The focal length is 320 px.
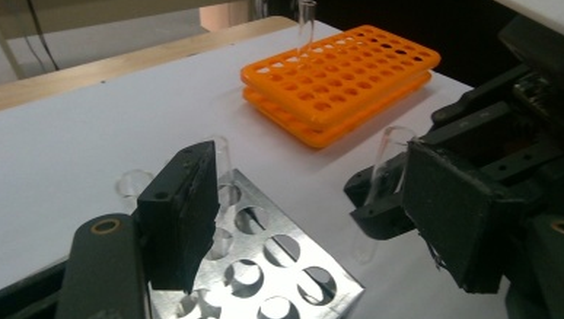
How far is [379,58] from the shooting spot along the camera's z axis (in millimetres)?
386

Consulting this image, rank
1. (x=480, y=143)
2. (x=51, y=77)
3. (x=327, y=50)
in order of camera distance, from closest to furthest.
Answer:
(x=480, y=143)
(x=327, y=50)
(x=51, y=77)

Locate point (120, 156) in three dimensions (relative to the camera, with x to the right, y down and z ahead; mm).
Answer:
(-153, -3, 295)

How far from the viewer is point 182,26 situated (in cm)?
223.6

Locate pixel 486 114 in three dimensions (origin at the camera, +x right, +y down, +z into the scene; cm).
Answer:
(10.4, -2.3, 16.1)

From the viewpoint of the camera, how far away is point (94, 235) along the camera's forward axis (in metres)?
0.067

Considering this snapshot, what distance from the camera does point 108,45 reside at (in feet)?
6.323

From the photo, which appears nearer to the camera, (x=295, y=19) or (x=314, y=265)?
(x=314, y=265)

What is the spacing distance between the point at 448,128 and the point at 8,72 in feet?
7.243

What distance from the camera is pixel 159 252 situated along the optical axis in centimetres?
7.4

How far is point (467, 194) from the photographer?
7.5 centimetres

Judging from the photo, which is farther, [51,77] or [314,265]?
[51,77]

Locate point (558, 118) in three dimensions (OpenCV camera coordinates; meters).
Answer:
(0.116, -0.017, 0.133)

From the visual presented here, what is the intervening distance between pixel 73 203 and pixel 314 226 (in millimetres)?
196

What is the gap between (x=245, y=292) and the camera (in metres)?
0.139

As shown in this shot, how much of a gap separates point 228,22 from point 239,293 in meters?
1.863

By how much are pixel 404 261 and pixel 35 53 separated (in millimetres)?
1606

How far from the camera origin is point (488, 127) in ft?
0.523

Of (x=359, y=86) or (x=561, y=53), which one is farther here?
(x=359, y=86)

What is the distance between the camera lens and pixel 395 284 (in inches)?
8.85

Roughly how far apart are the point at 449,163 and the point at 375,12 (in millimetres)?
1282

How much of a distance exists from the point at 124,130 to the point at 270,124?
152mm

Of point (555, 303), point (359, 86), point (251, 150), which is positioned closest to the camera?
point (555, 303)
